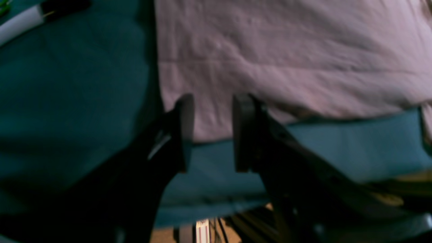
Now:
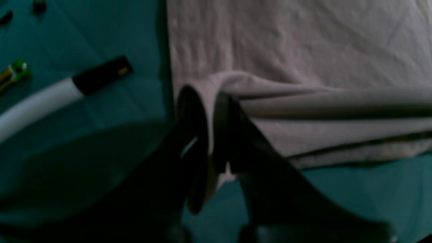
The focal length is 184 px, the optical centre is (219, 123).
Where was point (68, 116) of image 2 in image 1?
[26, 40]
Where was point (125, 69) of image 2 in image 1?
[86, 5]
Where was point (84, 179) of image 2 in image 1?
[39, 97]
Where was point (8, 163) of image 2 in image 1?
out of view
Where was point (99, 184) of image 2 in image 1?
[55, 102]
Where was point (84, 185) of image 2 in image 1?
[39, 102]
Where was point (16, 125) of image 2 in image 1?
out of view
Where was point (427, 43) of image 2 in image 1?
[339, 21]
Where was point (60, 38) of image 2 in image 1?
out of view
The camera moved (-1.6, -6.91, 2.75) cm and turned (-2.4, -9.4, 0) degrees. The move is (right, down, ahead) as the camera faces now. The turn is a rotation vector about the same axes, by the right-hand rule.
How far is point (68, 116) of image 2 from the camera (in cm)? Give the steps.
Same point in image 1: (26, 40)
Lens distortion: too large to triangulate
Depth by eye ≈ 14.0 cm
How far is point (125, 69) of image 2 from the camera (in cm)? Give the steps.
Same point in image 1: (86, 5)
Lens distortion: small
With the camera's turn undone = (86, 5) rotated by (2.4, 9.4, 0) degrees = (125, 6)
Disparity in y = 6 - 69 = -63 px
Pixels from centre = 6 - 123 = -117 px
Depth = (focal length · move down - pixels from centre · move ahead) / disparity = (184 · (-6.91) - (-117) · 2.75) / (-63) = (-1271.44 - (-321.75)) / (-63) = -949.69 / (-63) = 15.1 cm
